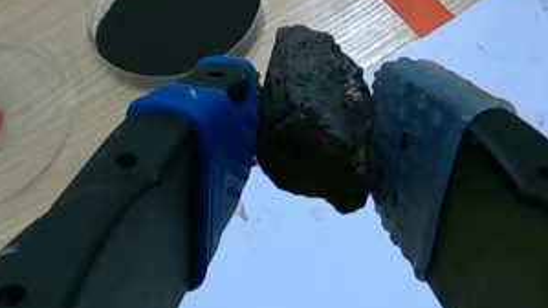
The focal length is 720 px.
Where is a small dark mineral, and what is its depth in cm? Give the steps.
Position in the image: (314, 136)
Opposite edges: (259, 119), (372, 119)
Size in pixels = 372 - 259 = 113 px
Real size ≈ 2.0 cm
Distance = focal length · real size / size in pixels = 720 · 2.0 / 113 = 12.7 cm
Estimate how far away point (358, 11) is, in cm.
33.1
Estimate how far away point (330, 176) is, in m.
0.127
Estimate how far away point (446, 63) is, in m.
0.309
